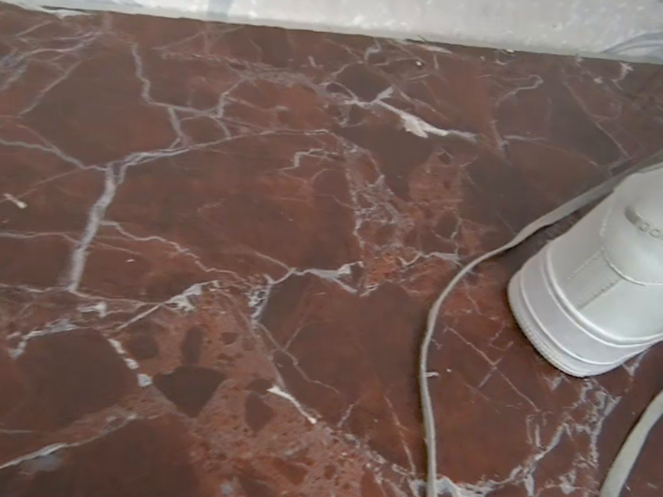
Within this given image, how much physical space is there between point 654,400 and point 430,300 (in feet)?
0.511

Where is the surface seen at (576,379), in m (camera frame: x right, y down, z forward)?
(0.148, 0.076, 0.325)

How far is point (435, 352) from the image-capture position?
0.977 feet

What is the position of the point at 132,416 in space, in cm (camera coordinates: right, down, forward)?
(-8.7, 6.8, 21.9)

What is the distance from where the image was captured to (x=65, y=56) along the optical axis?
333 millimetres

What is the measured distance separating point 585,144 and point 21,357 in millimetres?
469

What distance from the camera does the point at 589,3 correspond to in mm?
612

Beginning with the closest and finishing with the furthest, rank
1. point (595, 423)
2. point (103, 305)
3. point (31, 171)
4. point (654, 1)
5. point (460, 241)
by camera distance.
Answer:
point (103, 305), point (31, 171), point (595, 423), point (460, 241), point (654, 1)

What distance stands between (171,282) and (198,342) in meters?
0.035

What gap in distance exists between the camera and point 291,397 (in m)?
0.250

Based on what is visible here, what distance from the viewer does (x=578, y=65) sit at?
0.579 m

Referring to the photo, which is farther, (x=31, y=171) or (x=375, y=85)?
(x=375, y=85)

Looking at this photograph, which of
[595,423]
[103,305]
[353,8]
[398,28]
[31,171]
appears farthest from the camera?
[398,28]

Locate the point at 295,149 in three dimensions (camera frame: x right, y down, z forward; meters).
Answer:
(-0.025, -0.059, 0.356)

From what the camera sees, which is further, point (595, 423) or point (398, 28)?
point (398, 28)

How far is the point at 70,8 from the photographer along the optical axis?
0.361 metres

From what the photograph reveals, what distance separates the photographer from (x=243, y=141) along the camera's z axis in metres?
0.344

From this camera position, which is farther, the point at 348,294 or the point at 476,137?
the point at 476,137

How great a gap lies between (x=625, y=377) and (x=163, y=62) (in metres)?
0.357

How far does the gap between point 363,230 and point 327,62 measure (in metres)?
0.158

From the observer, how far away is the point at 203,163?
1.051 feet

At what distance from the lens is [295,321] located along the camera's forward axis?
0.908 feet

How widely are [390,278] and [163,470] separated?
166 mm
